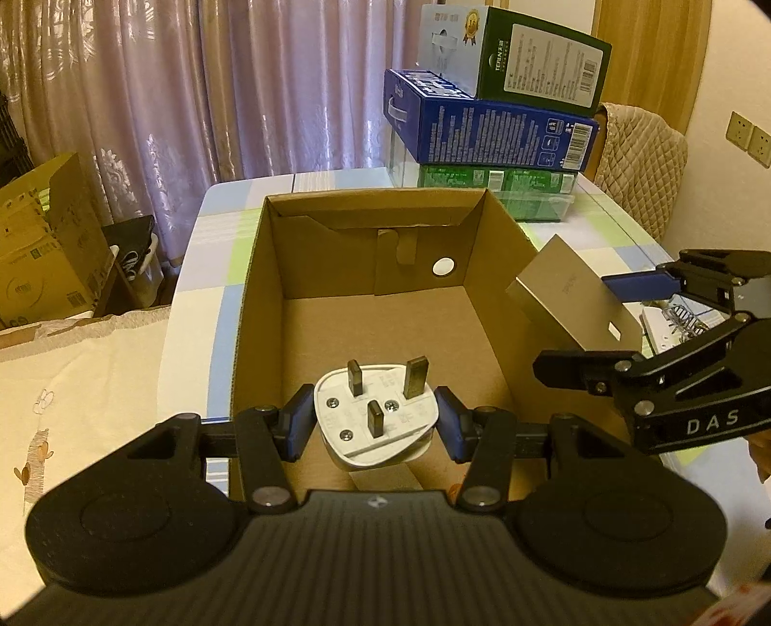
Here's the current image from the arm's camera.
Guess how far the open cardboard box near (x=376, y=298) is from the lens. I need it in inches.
15.5

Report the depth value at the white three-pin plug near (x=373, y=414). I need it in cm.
12.5

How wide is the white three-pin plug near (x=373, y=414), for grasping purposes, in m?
0.047

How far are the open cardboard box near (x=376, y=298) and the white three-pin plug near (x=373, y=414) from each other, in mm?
271

